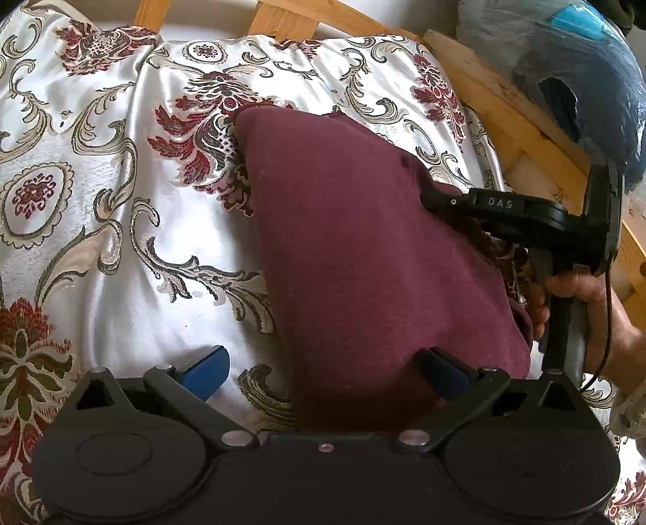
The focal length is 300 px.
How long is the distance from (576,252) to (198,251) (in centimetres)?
28.3

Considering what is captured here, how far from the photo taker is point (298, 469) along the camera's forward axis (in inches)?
1.99

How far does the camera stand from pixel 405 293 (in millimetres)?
164

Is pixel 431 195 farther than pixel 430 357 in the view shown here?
Yes

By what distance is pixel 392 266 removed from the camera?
6.65 inches

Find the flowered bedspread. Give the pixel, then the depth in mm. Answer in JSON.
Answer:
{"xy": [120, 225], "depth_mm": 146}

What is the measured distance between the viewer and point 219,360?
0.13 metres

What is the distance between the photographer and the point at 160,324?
0.15 meters

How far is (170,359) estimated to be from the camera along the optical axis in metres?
0.14

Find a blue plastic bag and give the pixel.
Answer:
(565, 72)

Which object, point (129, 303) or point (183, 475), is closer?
point (183, 475)

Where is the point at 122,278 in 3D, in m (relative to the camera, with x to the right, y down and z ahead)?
(-0.116, 0.000, 0.144)

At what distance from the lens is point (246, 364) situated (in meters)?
0.16

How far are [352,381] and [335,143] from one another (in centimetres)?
16.2

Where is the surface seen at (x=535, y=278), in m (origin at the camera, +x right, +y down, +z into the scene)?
(0.181, 0.001, 0.216)

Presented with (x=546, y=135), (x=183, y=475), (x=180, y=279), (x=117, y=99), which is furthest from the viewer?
(x=546, y=135)

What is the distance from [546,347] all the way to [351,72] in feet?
1.38

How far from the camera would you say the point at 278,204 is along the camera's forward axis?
171mm

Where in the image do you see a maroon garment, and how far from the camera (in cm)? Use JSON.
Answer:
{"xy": [363, 250], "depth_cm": 16.7}

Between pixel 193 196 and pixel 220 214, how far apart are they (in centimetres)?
2.6
